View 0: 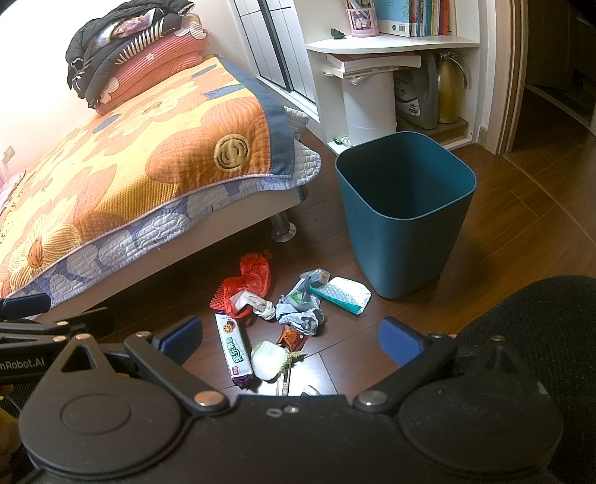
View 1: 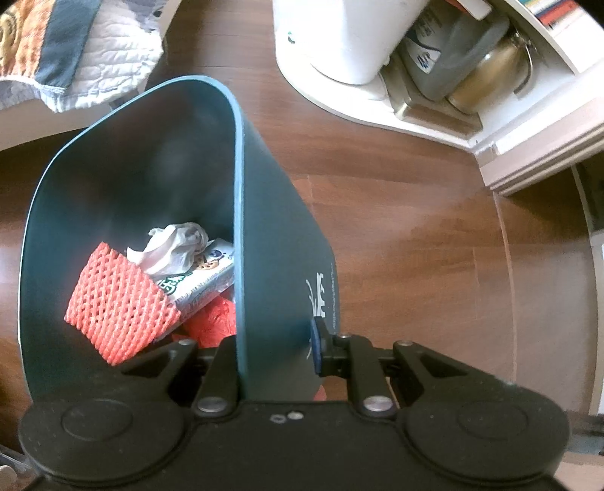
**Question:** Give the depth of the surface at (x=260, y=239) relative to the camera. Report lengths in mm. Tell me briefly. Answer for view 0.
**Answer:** The camera is 804 millimeters from the surface at (x=260, y=239).

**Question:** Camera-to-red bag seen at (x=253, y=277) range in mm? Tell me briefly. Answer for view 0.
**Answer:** 691 millimeters.

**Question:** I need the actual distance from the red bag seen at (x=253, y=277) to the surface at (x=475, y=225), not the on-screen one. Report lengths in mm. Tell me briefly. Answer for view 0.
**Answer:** Just about 624 millimeters.

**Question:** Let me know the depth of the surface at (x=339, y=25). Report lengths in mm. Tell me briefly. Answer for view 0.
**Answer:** About 649 millimeters from the camera.

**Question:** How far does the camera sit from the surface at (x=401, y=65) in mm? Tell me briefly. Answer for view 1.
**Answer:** It's about 503 millimeters away.

